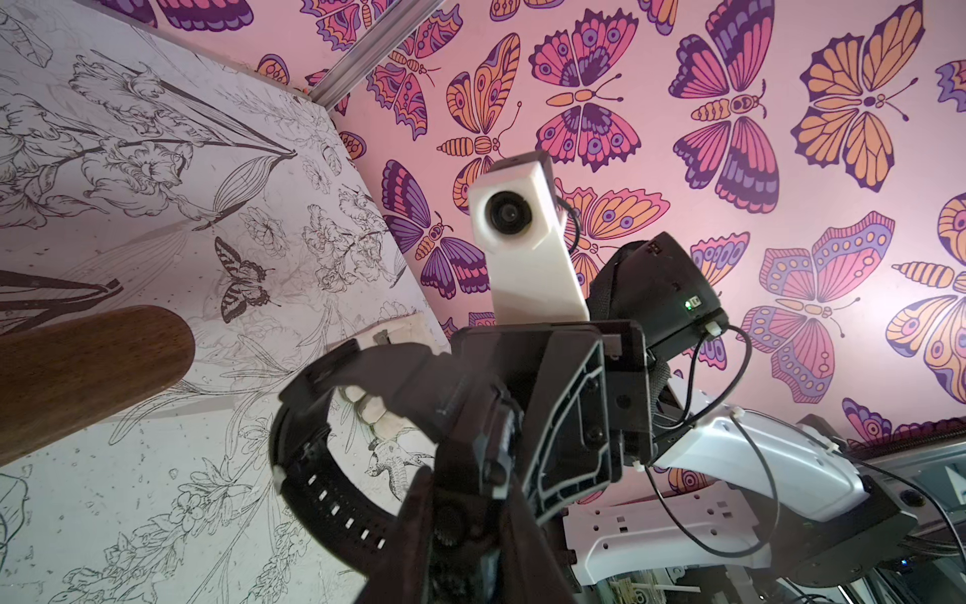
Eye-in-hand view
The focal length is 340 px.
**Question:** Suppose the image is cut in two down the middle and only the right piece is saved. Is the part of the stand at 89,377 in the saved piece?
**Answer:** no

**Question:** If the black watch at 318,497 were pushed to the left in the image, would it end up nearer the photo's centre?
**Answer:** no

